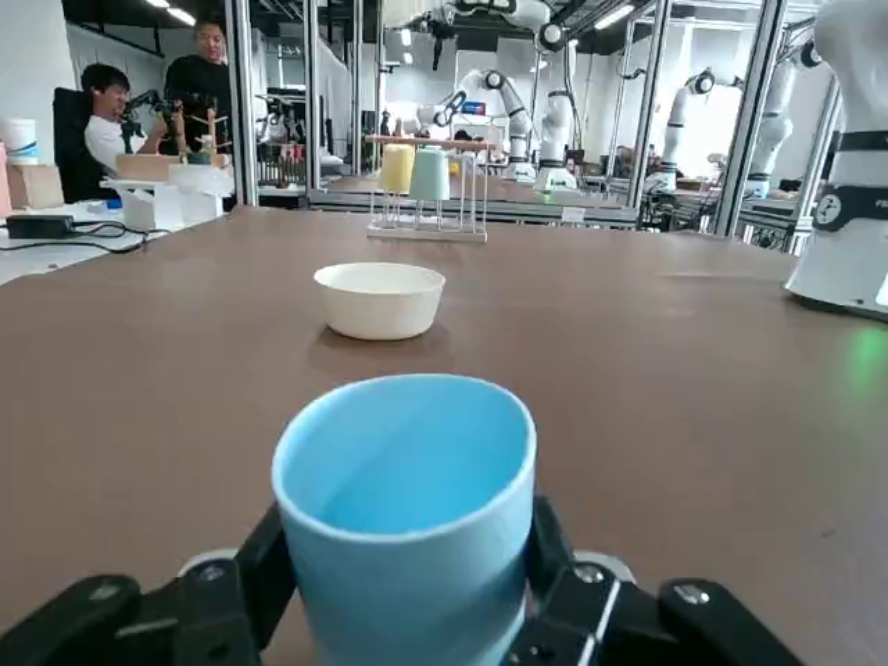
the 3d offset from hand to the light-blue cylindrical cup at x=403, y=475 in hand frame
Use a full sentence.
The three-part move needed to put the fingertips on the light-blue cylindrical cup is 6 millimetres left, 3 millimetres up and 22 millimetres forward.

